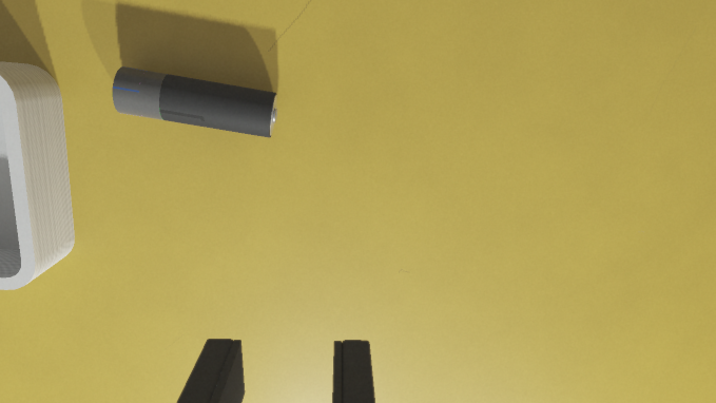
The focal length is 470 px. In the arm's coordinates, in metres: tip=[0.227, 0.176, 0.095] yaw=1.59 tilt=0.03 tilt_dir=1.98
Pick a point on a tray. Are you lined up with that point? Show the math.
Tray: at (30, 172)
Spot straight below the gripper: (308, 212)
Gap right in the picture ≈ -0.120 m
Gap up in the picture ≈ 0.028 m
Picture right, in the arm's axes = (cos(yaw), sin(yaw)) = (cos(1.59), sin(1.59)) = (-0.019, 1.000)
Picture up, in the arm's axes = (-sin(yaw), cos(yaw)) = (-1.000, -0.019)
Move = gap right · picture right + gap up · picture up = -0.120 · (-0.019, 1.000) + 0.028 · (-1.000, -0.019) = (-0.026, -0.121) m
Target = tip + move = (0.227, 0.176) + (-0.026, -0.121) = (0.201, 0.055) m
Distance to move = √((-0.026)² + (-0.121)²) = 0.124 m
Lined up (within 0.02 m)? 0.124 ≥ 0.02, so no
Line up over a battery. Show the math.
Battery: at (194, 101)
Spot straight below the gripper: (308, 212)
Gap right in the picture ≈ -0.049 m
Gap up in the picture ≈ 0.058 m
Picture right, in the arm's axes = (cos(yaw), sin(yaw)) = (cos(1.59), sin(1.59)) = (-0.019, 1.000)
Picture up, in the arm's axes = (-sin(yaw), cos(yaw)) = (-1.000, -0.019)
Move = gap right · picture right + gap up · picture up = -0.049 · (-0.019, 1.000) + 0.058 · (-1.000, -0.019) = (-0.057, -0.050) m
Target = tip + move = (0.227, 0.176) + (-0.057, -0.050) = (0.170, 0.126) m
Distance to move = √((-0.057)² + (-0.050)²) = 0.076 m
Lined up before the move (within 0.02 m)? 0.076 ≥ 0.02, so no
